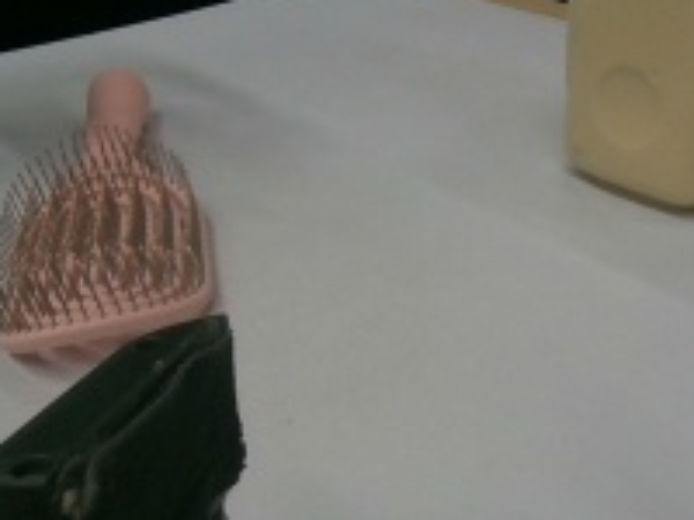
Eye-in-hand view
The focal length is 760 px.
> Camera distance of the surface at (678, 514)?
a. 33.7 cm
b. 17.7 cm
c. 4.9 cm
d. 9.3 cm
b
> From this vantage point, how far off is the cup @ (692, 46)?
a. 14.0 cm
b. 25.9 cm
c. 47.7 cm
b
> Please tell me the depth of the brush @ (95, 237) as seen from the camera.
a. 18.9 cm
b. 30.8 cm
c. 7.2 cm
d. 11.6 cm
b
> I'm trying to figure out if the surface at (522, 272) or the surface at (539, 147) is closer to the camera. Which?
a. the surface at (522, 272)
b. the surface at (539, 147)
a
